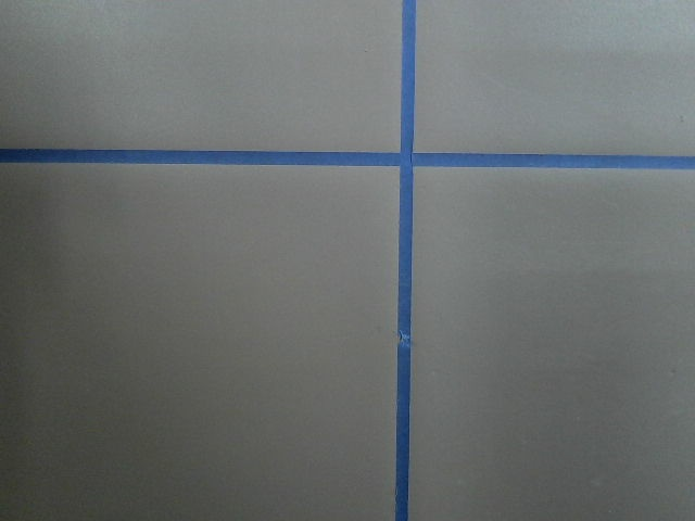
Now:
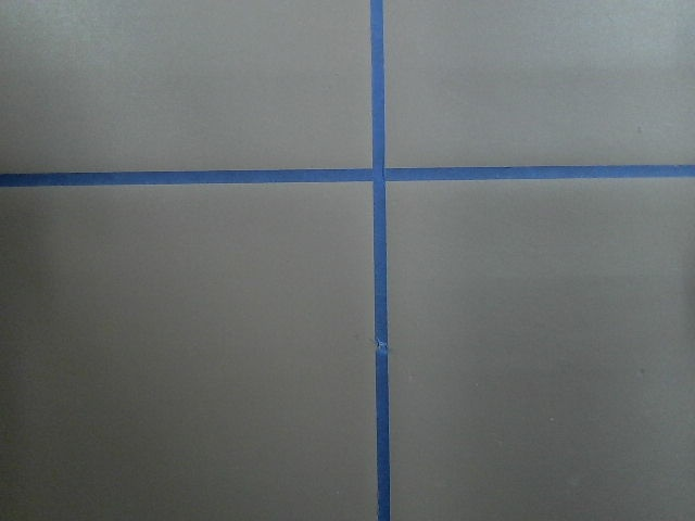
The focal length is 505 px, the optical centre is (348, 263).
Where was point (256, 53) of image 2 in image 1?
[280, 26]
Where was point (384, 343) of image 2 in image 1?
[407, 336]
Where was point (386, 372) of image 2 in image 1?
[407, 366]
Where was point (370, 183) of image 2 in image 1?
[397, 169]
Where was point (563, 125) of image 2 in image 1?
[601, 111]
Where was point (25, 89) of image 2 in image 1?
[34, 59]
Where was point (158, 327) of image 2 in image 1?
[171, 313]
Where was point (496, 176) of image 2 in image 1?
[530, 164]
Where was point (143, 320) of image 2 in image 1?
[156, 306]
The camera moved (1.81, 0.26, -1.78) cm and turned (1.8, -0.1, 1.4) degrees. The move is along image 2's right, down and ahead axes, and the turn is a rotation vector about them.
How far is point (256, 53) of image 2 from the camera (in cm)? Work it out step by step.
Same point in image 1: (280, 26)
Lens distortion: small
With the camera's turn undone = (280, 26) rotated by (-1.8, 0.1, -1.4) degrees = (276, 47)
Disparity in x = 276 - 256 = 20 px
Pixels from centre = 276 - 348 = -72 px
Depth = (focal length * move right - pixels from centre * move ahead) / disparity = (505 * 1.81 - (-72) * (-1.78)) / 20 = (914.05 - 128.16) / 20 = 785.89 / 20 = 39.3 cm
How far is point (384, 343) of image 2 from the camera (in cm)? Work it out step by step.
Same point in image 1: (407, 336)
Lens distortion: small
With the camera's turn undone = (407, 336) rotated by (-1.8, 0.1, -1.4) degrees = (410, 351)
Disparity in x = 410 - 384 = 26 px
Pixels from centre = 410 - 348 = 62 px
Depth = (focal length * move right - pixels from centre * move ahead) / disparity = (505 * 1.81 - 62 * (-1.78)) / 26 = (914.05 - (-110.36)) / 26 = 1024.41 / 26 = 39.4 cm
